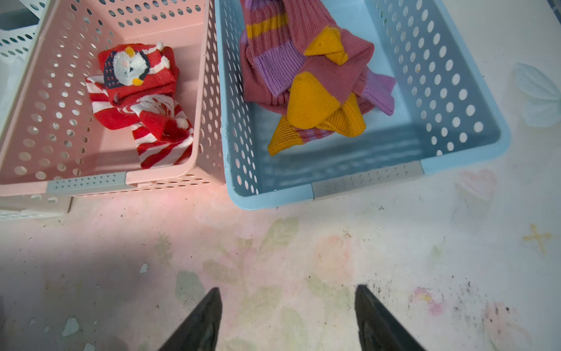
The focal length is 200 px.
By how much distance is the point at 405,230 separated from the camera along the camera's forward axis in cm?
21.3

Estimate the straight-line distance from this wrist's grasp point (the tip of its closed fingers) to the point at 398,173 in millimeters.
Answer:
114

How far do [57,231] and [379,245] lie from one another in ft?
1.355

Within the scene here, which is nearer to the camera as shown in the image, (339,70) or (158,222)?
(339,70)

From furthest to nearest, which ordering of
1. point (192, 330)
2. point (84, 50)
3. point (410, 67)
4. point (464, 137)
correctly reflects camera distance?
point (84, 50) → point (410, 67) → point (464, 137) → point (192, 330)

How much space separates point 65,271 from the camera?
249 millimetres

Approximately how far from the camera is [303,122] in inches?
7.72

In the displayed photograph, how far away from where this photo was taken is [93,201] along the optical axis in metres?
0.271

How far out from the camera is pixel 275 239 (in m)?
0.227

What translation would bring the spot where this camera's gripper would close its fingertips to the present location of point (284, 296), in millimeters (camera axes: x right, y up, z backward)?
(1, -64, -115)

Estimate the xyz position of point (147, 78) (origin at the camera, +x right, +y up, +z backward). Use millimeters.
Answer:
(-164, 117, -240)

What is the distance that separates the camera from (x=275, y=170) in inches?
9.75

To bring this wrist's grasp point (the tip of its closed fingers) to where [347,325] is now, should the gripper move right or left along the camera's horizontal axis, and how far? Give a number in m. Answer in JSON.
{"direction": "right", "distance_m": 0.065}

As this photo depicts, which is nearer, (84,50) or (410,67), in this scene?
(410,67)

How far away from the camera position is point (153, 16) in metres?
0.317

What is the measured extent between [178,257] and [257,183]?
0.414 ft

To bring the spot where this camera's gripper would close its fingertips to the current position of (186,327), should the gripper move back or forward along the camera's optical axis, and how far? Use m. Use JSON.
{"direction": "back", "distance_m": 0.026}

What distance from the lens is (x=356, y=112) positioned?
0.205 metres

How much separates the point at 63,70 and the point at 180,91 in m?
0.136

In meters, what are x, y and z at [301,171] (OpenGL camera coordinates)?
(0.024, 0.011, -0.244)

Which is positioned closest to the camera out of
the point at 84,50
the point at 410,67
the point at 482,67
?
the point at 410,67

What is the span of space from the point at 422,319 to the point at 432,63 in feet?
0.773

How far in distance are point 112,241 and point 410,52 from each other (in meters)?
0.422

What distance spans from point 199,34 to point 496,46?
0.432m

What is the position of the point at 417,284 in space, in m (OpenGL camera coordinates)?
(0.136, -0.097, -0.198)

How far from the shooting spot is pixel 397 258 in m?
0.207

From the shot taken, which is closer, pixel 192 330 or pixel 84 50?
pixel 192 330
